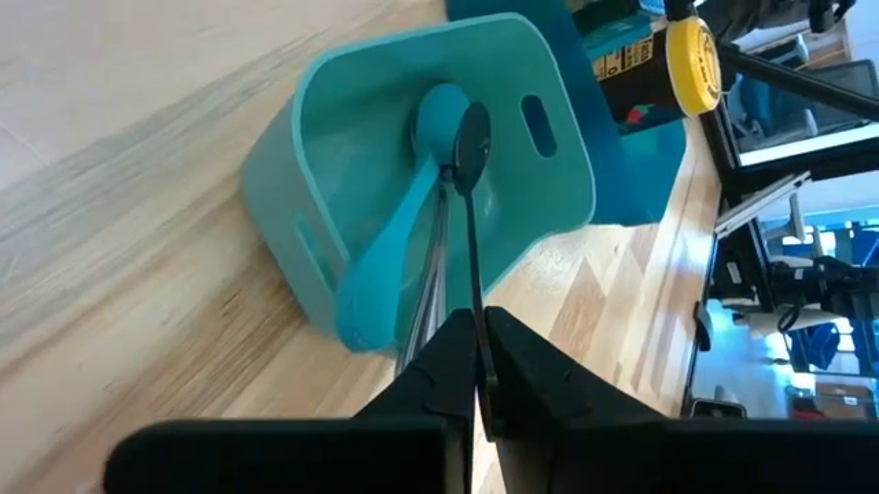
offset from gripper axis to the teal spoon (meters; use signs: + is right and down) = [-0.03, -0.01]
